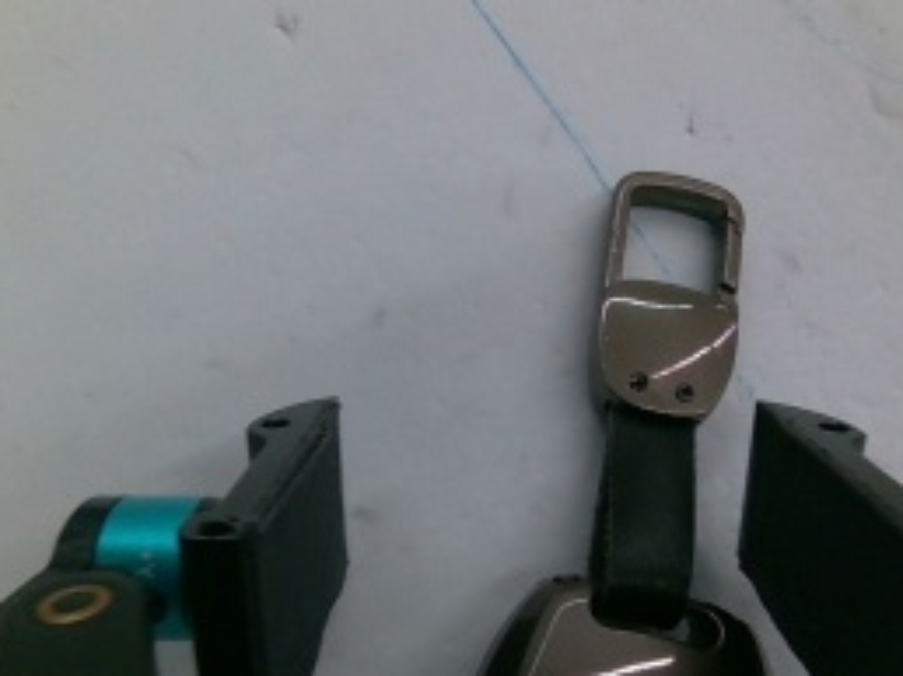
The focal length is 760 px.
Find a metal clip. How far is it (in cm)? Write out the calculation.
Location: (670, 323)
Edge pixels: (602, 287), (738, 302)
Size in the image = sqrt((738 - 602)^2 + (302 - 287)^2) = 137 px
Real size ≈ 2.1 cm
Distance = focal length * real size / size in the image = 760 * 2.1 / 137 = 11.6 cm
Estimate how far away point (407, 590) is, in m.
0.106
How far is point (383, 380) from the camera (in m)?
0.115
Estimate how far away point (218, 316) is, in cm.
11.7
